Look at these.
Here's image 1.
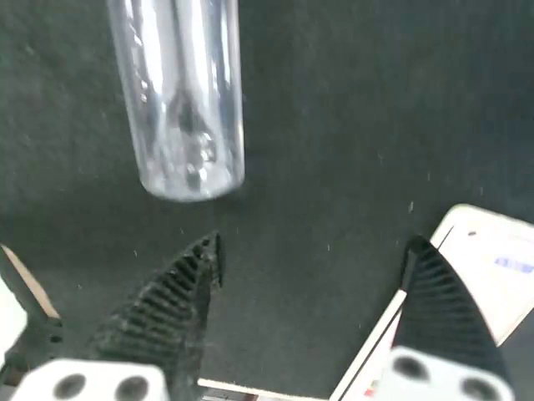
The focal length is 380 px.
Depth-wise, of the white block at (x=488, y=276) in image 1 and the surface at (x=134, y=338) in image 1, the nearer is the surface at (x=134, y=338) in image 1.
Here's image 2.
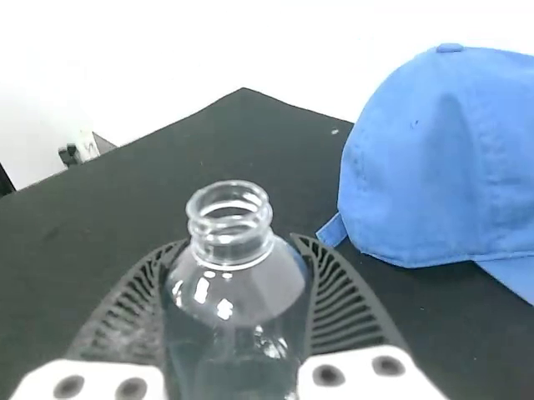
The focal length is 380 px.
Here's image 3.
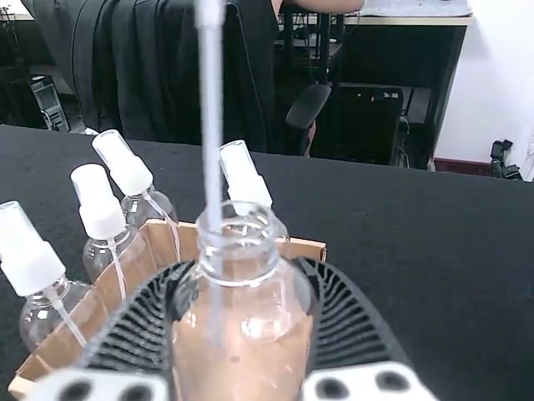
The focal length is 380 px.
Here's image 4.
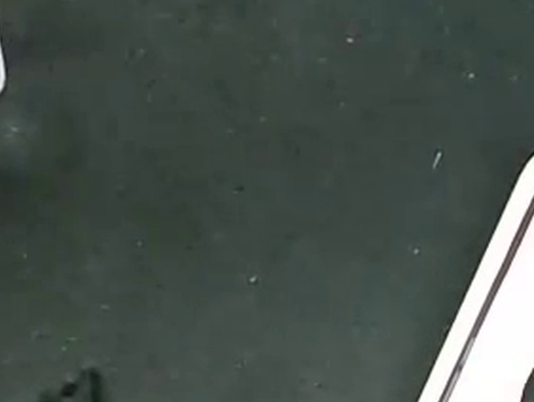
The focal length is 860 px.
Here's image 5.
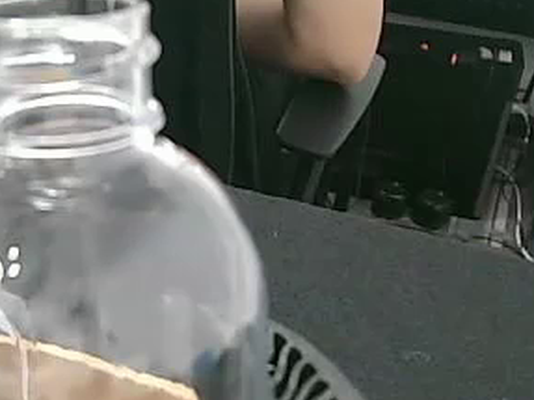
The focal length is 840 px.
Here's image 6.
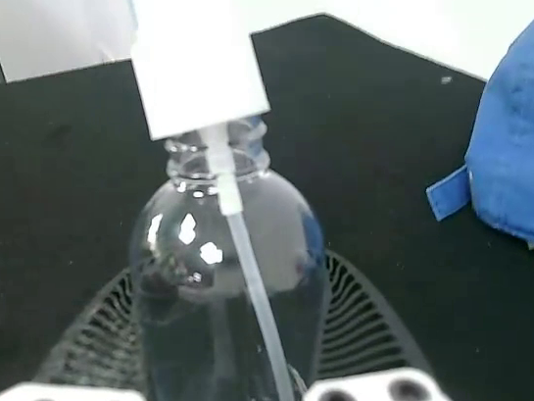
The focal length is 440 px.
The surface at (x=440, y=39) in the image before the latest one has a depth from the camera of 156.7cm.
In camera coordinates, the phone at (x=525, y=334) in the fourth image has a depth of 20.1cm.
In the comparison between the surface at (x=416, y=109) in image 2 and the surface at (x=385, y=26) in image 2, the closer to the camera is the surface at (x=416, y=109) in image 2.
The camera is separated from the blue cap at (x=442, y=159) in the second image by 21.1cm.
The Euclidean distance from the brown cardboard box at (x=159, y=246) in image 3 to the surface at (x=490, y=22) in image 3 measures 165.7cm.
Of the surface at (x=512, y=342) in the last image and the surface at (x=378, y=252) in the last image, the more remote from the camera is the surface at (x=378, y=252) in the last image.
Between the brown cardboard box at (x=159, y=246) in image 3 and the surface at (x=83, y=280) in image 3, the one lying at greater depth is the surface at (x=83, y=280) in image 3.
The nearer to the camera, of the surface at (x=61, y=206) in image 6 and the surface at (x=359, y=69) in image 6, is the surface at (x=61, y=206) in image 6.
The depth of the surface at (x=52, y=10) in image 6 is 129.9cm.
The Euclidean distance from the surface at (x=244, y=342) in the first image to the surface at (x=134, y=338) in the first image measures 15.3cm.
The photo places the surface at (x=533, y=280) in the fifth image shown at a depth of 43.5cm.
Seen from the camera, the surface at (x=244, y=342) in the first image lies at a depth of 22.9cm.
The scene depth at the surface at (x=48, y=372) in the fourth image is 18.7cm.
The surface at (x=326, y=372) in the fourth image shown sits 19.9cm from the camera.
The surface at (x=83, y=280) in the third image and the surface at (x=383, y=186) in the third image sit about 29.3cm from each other.
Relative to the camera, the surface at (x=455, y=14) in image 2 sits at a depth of 30.6cm.
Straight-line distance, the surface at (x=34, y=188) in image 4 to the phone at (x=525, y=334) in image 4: 11.5cm.
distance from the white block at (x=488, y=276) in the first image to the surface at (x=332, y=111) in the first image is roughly 12.8cm
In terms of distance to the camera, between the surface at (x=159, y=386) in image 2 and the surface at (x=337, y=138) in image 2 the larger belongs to the surface at (x=337, y=138) in image 2.
